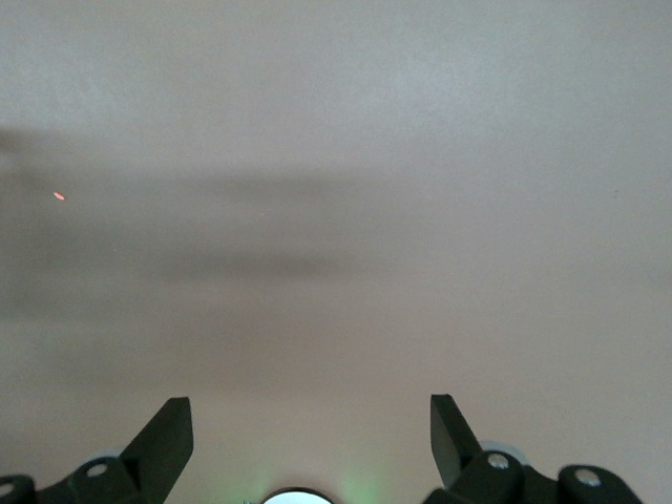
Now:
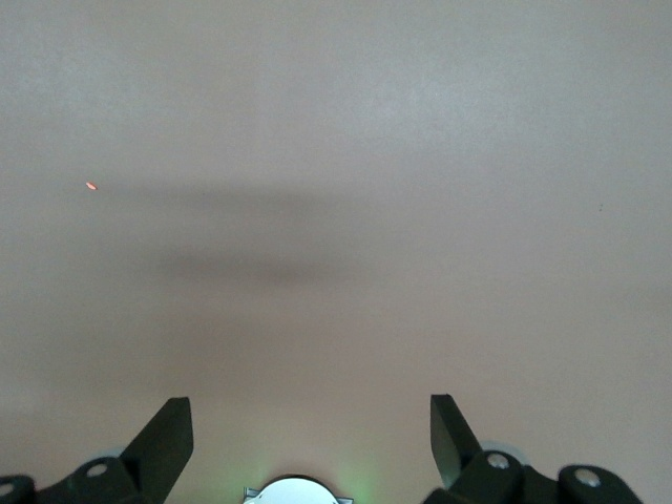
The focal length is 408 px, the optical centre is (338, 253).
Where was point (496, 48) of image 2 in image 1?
[490, 20]
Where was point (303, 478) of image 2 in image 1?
[305, 491]
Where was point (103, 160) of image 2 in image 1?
[69, 167]
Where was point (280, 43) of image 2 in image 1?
[249, 29]
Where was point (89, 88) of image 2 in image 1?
[47, 91]
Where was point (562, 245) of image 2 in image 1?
[573, 237]
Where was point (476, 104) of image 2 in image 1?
[470, 85]
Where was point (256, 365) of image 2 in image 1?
[248, 377]
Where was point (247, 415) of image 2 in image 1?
[241, 428]
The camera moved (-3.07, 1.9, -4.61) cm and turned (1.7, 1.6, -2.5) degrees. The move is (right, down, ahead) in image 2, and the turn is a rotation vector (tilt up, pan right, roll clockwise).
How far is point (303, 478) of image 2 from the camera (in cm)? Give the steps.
Same point in image 1: (305, 491)
Lens distortion: small
Corrected for the turn = (305, 491) rotated by (-1.7, -1.6, 2.5) degrees = (282, 506)
Disparity in y = 506 − 478 = 28 px
Pixels from centre = 506 − 253 = 253 px
Depth = (focal length × move down − pixels from centre × move ahead) / disparity = (408 × 1.9 − 253 × (-4.61)) / 28 = (775.2 − (-1166.33)) / 28 = 1941.53 / 28 = 69.3 cm
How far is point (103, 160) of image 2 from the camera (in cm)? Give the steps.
Same point in image 1: (69, 167)
Lens distortion: small
Corrected for the turn = (69, 167) rotated by (-1.7, -1.6, 2.5) degrees = (58, 166)
Disparity in x = 58 − 103 = -45 px
Pixels from centre = 58 − 338 = -280 px
Depth = (focal length × move right − pixels from centre × move ahead) / disparity = (408 × (-3.07) − (-280) × (-4.61)) / (-45) = (-1252.56 − 1290.8) / (-45) = -2543.36 / (-45) = 56.5 cm
